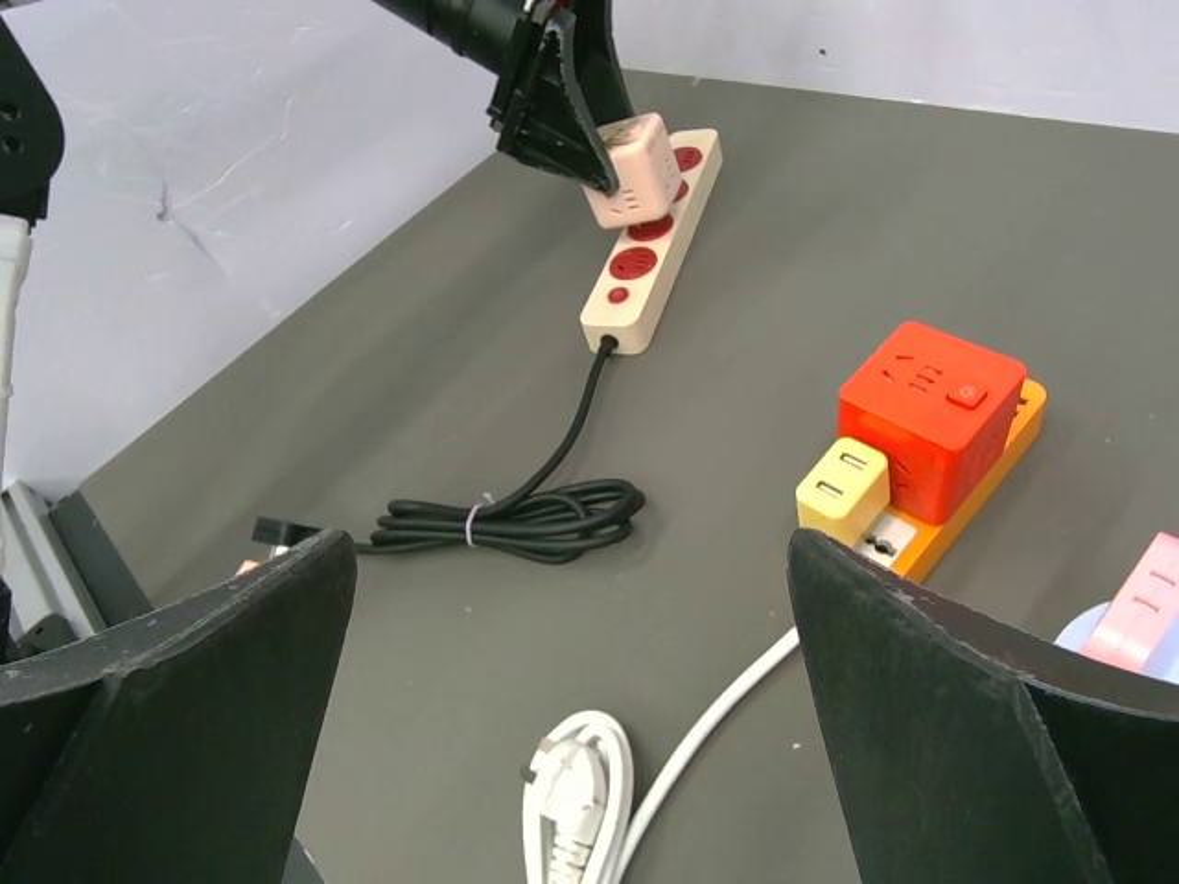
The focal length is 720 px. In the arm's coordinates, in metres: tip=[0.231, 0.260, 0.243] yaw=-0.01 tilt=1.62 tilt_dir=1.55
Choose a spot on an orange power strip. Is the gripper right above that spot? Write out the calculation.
Orange power strip: at (977, 483)
Going straight down, the gripper lands at: (724, 840)
Gap right in the image ≈ 0.143 m
Gap up in the image ≈ 0.131 m
Image right, in the arm's axes = (cos(yaw), sin(yaw)) = (cos(-0.01), sin(-0.01)) = (1.000, -0.010)
Image up, in the arm's axes = (-sin(yaw), cos(yaw)) = (0.010, 1.000)
Move = gap right * image right + gap up * image up = 0.143 * (1.000, -0.010) + 0.131 * (0.010, 1.000) = (0.144, 0.130) m
Goal = tip + move = (0.231, 0.260) + (0.144, 0.130) = (0.375, 0.390) m
Length of the move = sqrt(0.144^2 + 0.130^2) = 0.194 m
Lined up (within 0.02 m)? 0.194 >= 0.02, so no
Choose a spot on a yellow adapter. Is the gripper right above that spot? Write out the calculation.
Yellow adapter: at (844, 483)
Going straight down, the gripper lands at: (724, 840)
Gap right in the image ≈ 0.080 m
Gap up in the image ≈ 0.118 m
Image right, in the arm's axes = (cos(yaw), sin(yaw)) = (cos(-0.01), sin(-0.01)) = (1.000, -0.010)
Image up, in the arm's axes = (-sin(yaw), cos(yaw)) = (0.010, 1.000)
Move = gap right * image right + gap up * image up = 0.080 * (1.000, -0.010) + 0.118 * (0.010, 1.000) = (0.081, 0.117) m
Goal = tip + move = (0.231, 0.260) + (0.081, 0.117) = (0.312, 0.377) m
Length of the move = sqrt(0.081^2 + 0.117^2) = 0.142 m
Lined up (within 0.02 m)? 0.142 >= 0.02, so no
